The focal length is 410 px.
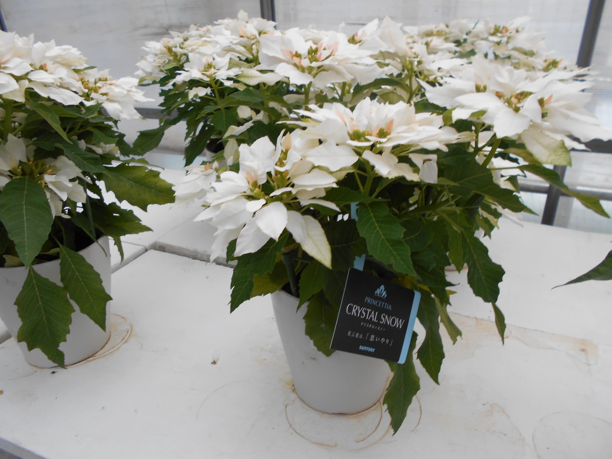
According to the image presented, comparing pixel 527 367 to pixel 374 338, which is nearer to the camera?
pixel 374 338

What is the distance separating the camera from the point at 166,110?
98cm

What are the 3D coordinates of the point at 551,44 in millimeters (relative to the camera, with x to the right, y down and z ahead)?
(916, -691, 1539)

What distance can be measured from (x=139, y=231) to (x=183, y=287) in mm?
282

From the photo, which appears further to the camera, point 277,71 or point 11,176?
point 11,176

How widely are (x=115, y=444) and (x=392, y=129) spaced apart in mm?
647

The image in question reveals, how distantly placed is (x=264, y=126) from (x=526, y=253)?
952mm

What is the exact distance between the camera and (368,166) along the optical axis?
46 cm

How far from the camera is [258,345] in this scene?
87 centimetres

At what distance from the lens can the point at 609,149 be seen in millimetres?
1478

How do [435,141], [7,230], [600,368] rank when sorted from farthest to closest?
[600,368], [7,230], [435,141]

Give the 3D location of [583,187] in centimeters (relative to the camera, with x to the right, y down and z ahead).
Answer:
(117, -18, 174)

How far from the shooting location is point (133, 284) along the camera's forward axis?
3.54 feet

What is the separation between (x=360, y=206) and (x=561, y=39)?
60.2 inches

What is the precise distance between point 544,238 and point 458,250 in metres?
0.90

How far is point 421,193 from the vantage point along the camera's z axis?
545 millimetres

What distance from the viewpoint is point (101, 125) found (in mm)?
781

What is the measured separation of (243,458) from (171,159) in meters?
2.09

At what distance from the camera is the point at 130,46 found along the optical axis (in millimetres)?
2289

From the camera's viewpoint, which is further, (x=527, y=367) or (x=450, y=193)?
(x=527, y=367)

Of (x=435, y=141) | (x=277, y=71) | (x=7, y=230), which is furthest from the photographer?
(x=7, y=230)

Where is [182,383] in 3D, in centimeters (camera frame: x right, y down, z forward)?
(-23, 29, 78)

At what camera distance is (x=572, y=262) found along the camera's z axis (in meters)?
1.14
